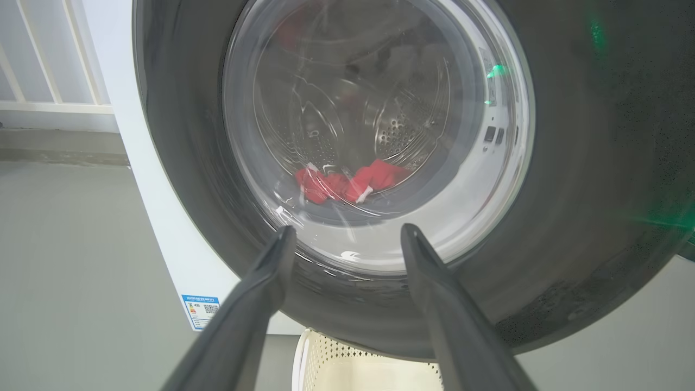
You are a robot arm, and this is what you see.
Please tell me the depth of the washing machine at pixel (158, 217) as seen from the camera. Roughly 38.5 centimeters from the viewpoint.
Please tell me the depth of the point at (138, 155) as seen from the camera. Roughly 32.9 centimeters from the viewpoint.
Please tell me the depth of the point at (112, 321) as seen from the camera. Roughly 56.7 centimeters from the viewpoint.
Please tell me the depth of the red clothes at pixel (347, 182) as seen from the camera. Roughly 43.9 centimeters from the viewpoint.
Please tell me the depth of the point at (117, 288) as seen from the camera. Roughly 64.1 centimeters from the viewpoint.
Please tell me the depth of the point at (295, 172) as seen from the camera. Roughly 42.2 centimeters from the viewpoint.
